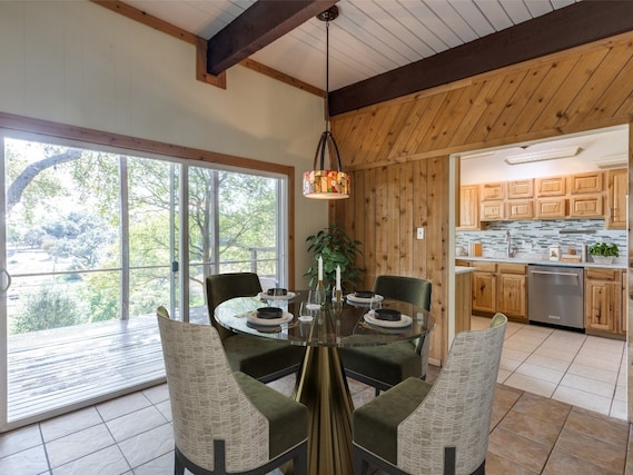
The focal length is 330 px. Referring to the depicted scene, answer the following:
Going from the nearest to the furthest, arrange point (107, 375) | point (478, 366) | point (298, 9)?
point (478, 366) < point (298, 9) < point (107, 375)

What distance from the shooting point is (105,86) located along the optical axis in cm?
254

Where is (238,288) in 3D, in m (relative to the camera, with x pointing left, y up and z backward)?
(0.65, -0.43, -2.78)

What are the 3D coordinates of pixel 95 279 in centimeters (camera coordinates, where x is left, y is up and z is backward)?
(177, -34, -269)

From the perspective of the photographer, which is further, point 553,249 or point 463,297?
point 553,249

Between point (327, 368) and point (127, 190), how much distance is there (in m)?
2.23

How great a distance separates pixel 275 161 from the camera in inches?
145

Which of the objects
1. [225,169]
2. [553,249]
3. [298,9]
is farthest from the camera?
[553,249]

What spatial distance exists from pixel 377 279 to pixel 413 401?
4.42ft

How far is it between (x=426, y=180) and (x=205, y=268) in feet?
7.79

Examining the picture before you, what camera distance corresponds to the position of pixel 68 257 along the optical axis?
2.56 m

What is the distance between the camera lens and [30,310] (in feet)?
7.87

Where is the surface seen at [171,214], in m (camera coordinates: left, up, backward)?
(1.29, 0.21, -2.99)

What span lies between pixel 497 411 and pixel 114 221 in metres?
3.36

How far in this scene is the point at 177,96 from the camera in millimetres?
2917

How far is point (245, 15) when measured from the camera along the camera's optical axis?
2581 millimetres

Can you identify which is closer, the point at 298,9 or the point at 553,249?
the point at 298,9

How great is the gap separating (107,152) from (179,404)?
213 centimetres

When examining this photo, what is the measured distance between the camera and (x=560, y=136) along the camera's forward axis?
2.59 meters

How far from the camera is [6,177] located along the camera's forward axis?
2.25m

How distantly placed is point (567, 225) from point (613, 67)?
3.35 meters

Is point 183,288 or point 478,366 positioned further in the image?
point 183,288

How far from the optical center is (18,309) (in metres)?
2.34
